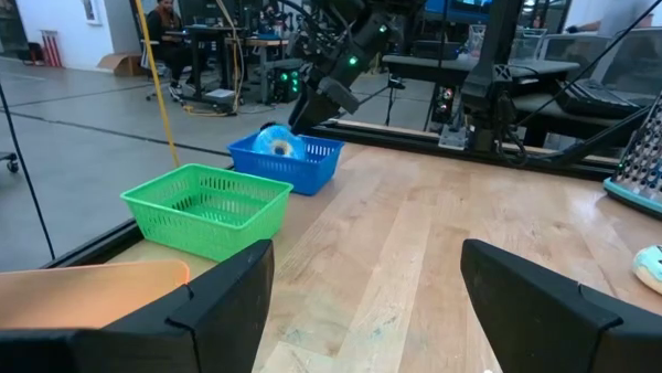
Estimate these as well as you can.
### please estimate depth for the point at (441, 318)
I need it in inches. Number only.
12.4

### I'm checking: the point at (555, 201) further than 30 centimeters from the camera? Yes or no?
Yes.

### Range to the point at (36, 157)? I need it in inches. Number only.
105.5

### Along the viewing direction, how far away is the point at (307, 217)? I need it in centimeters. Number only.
46.5

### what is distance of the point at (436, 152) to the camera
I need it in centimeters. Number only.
72.4

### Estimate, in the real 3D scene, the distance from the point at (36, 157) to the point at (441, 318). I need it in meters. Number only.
3.321

